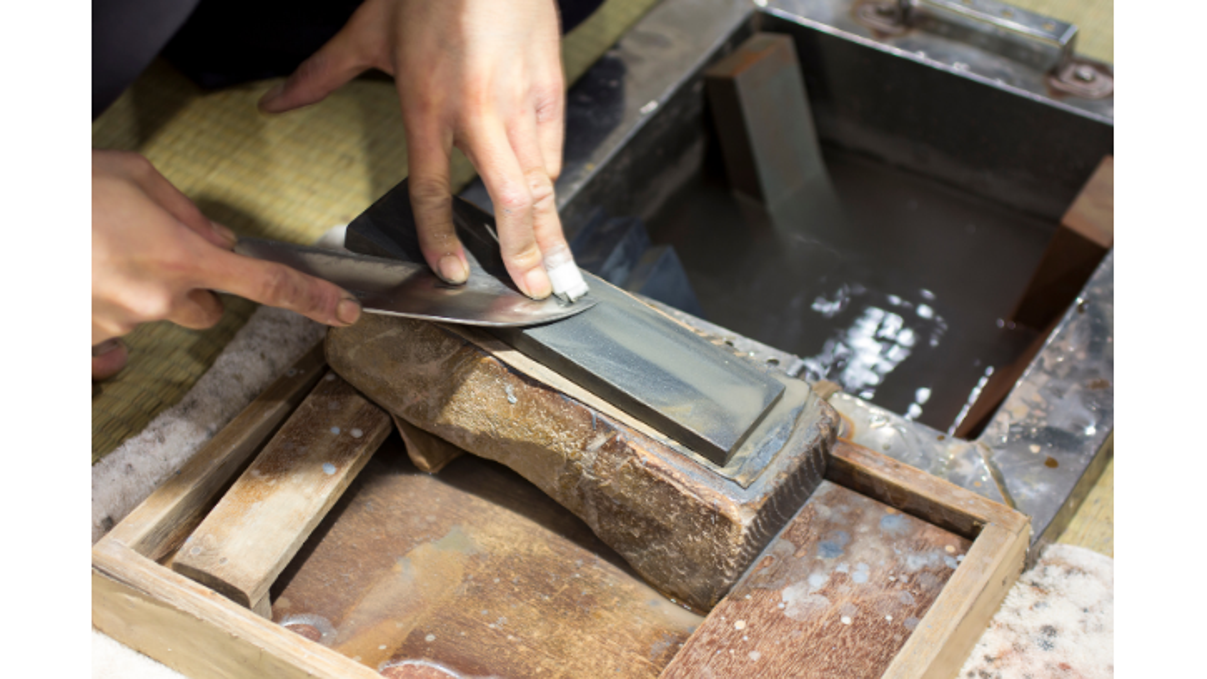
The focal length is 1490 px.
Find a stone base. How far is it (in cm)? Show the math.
Pixel: (586, 450)
Opposite edges: (327, 340), (776, 530)
Span in pixels = sqrt((776 - 327)**2 + (530 - 340)**2) = 488 px
True span ~ 21.9 cm
Depth = focal length * true span / span in pixels = 1490 * 21.9 / 488 = 66.9 cm
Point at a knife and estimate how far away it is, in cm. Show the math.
Pixel: (415, 288)
Opposite edges: (235, 248), (588, 308)
Span in pixels = sqrt((588 - 235)**2 + (308 - 248)**2) = 358 px
True span ~ 16.4 cm
Depth = focal length * true span / span in pixels = 1490 * 16.4 / 358 = 68.3 cm
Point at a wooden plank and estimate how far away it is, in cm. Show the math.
Pixel: (283, 493)
Opposite edges: (207, 584), (363, 396)
Span in pixels = sqrt((363 - 207)**2 + (584 - 396)**2) = 244 px
True span ~ 11.3 cm
Depth = focal length * true span / span in pixels = 1490 * 11.3 / 244 = 69.0 cm
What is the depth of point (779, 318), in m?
0.922
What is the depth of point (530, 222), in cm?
68.0
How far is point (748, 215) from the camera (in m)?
1.000
